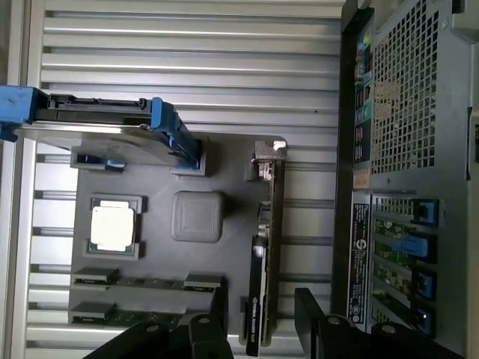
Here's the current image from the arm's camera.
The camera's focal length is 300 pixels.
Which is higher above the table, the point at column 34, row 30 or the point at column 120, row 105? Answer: point at column 120, row 105
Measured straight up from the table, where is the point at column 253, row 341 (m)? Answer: 0.077
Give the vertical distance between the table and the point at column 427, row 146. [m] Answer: 0.139
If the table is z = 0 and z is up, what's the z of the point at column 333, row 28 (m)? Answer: 0.000
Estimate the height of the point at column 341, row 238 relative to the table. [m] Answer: 0.017
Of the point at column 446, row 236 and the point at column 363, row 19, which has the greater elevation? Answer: point at column 446, row 236
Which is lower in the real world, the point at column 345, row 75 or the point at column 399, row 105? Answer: point at column 345, row 75
